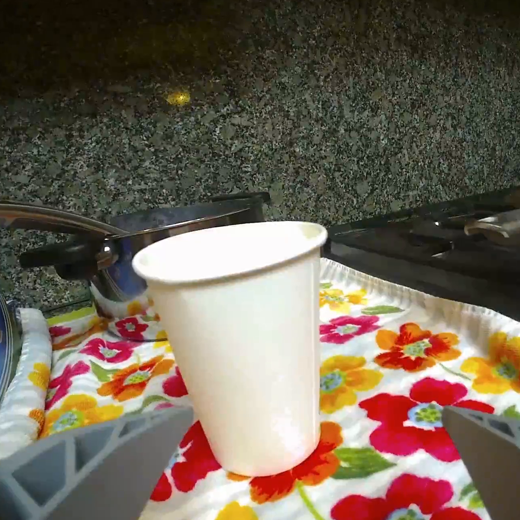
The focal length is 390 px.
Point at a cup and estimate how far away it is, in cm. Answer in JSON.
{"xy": [242, 352], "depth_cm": 14.9}
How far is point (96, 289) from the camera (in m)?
0.35
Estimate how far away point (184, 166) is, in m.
0.57
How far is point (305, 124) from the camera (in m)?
0.64
